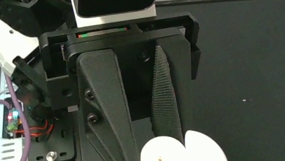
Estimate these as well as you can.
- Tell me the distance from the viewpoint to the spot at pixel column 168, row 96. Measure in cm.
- Approximately 16.9cm.
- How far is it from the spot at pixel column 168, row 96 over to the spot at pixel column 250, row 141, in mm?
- Approximately 407mm.
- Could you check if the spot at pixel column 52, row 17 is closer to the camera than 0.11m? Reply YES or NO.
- NO.
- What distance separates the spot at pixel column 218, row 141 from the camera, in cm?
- Approximately 52.1cm.
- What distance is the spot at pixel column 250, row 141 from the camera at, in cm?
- Approximately 52.6cm.
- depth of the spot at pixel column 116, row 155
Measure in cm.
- Approximately 17.4cm.
